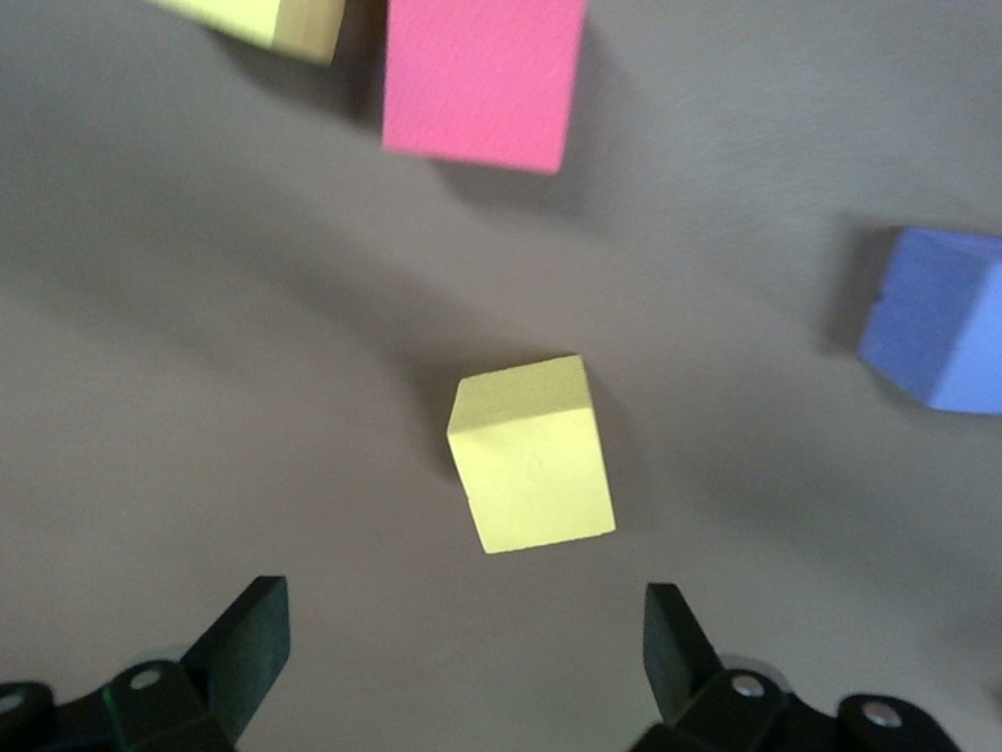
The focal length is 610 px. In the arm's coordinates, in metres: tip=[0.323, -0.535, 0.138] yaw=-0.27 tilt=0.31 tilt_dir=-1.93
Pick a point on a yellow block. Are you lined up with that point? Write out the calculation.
Yellow block: pixel (523, 431)
Going straight down, the gripper lands at: (485, 452)
Error right in the picture ~ 0.015 m
Error up in the picture ~ 0.008 m
Picture right, in the arm's axes = (cos(yaw), sin(yaw)) = (cos(-0.27), sin(-0.27)) = (0.964, -0.267)
Picture up, in the arm's axes = (-sin(yaw), cos(yaw)) = (0.267, 0.964)
Move = error right * picture right + error up * picture up = 0.015 * (0.964, -0.267) + 0.008 * (0.267, 0.964) = (0.017, 0.004) m
New position = tip + move = (0.323, -0.535) + (0.017, 0.004) = (0.340, -0.531) m
Distance to move = sqrt(0.017**2 + 0.004**2) = 0.017 m
Lined up (within 0.02 m)? 0.017 < 0.02, so yes
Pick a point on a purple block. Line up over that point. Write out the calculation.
Purple block: pixel (933, 329)
Going straight down, the gripper lands at: (485, 452)
Error right in the picture ~ 0.179 m
Error up in the picture ~ 0.043 m
Picture right, in the arm's axes = (cos(yaw), sin(yaw)) = (cos(-0.27), sin(-0.27)) = (0.964, -0.267)
Picture up, in the arm's axes = (-sin(yaw), cos(yaw)) = (0.267, 0.964)
Move = error right * picture right + error up * picture up = 0.179 * (0.964, -0.267) + 0.043 * (0.267, 0.964) = (0.184, -0.006) m
New position = tip + move = (0.323, -0.535) + (0.184, -0.006) = (0.507, -0.541) m
Distance to move = sqrt(0.184**2 + (-0.006)**2) = 0.184 m
Lined up before the move (within 0.02 m)? 0.184 >= 0.02, so no
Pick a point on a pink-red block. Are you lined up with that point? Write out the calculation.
Pink-red block: pixel (481, 71)
Going straight down, the gripper lands at: (485, 452)
Error right in the picture ~ 0.004 m
Error up in the picture ~ 0.138 m
Picture right, in the arm's axes = (cos(yaw), sin(yaw)) = (cos(-0.27), sin(-0.27)) = (0.964, -0.267)
Picture up, in the arm's axes = (-sin(yaw), cos(yaw)) = (0.267, 0.964)
Move = error right * picture right + error up * picture up = 0.004 * (0.964, -0.267) + 0.138 * (0.267, 0.964) = (0.041, 0.132) m
New position = tip + move = (0.323, -0.535) + (0.041, 0.132) = (0.364, -0.403) m
Distance to move = sqrt(0.041**2 + 0.132**2) = 0.138 m
Lined up (within 0.02 m)? 0.138 >= 0.02, so no
